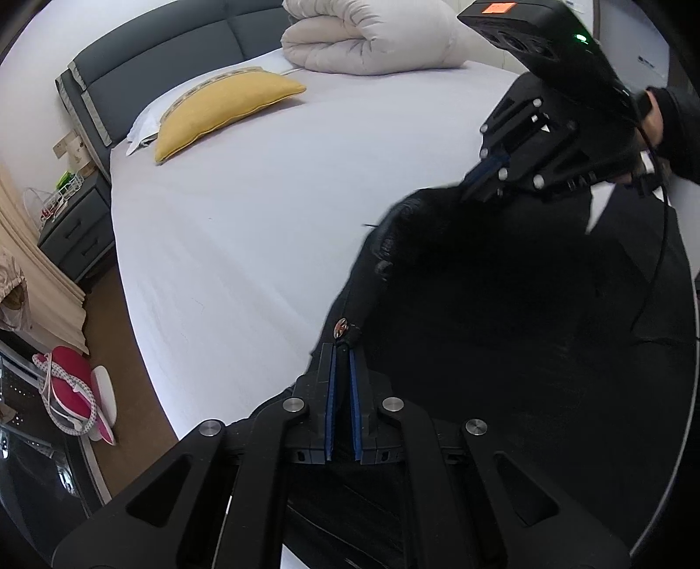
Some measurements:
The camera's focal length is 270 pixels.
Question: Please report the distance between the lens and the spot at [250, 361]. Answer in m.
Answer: The spot at [250, 361] sits about 0.221 m away.

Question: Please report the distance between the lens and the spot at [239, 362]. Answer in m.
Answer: The spot at [239, 362] sits about 0.221 m away.

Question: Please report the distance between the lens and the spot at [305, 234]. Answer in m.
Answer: The spot at [305, 234] sits about 0.303 m away.

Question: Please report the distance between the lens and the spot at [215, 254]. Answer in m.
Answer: The spot at [215, 254] sits about 0.303 m away.

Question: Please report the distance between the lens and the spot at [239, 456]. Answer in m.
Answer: The spot at [239, 456] sits about 0.064 m away.

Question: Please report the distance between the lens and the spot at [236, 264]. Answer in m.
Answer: The spot at [236, 264] sits about 0.289 m away.

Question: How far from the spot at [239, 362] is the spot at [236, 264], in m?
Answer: Close to 0.117 m.

